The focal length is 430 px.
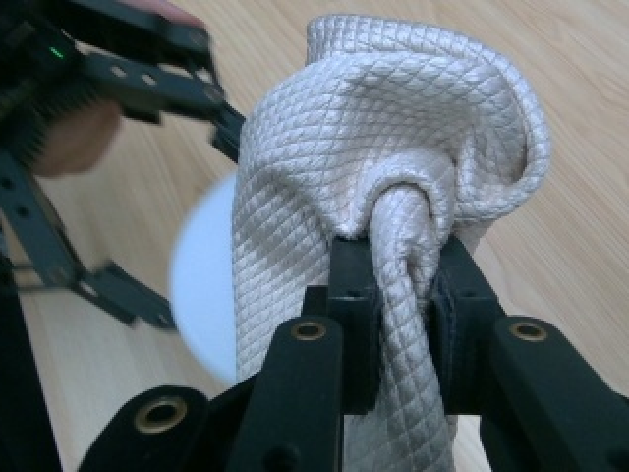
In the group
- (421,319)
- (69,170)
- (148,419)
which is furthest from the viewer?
(69,170)

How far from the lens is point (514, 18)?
1.031 ft

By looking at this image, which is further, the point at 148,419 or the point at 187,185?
the point at 187,185

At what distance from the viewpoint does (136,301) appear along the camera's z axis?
15.3 centimetres

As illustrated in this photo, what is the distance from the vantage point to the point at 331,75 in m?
0.088

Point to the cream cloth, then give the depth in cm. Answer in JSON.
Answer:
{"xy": [382, 185], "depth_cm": 9.1}

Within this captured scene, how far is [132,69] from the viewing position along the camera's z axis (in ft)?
0.527

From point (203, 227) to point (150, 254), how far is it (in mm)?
157

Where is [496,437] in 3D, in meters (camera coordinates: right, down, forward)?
(0.030, 0.033, 0.067)

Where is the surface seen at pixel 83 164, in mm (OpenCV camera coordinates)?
(-100, -31, 195)

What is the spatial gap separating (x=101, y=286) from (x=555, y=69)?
31.0 cm

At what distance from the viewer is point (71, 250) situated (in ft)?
0.499

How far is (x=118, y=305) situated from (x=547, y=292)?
0.689ft

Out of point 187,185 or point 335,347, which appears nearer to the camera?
point 335,347

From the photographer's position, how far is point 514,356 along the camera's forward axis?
0.061 m

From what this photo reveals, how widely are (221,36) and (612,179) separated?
31.3 centimetres

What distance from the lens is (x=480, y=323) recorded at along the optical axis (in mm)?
74

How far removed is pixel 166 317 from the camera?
15.5 centimetres
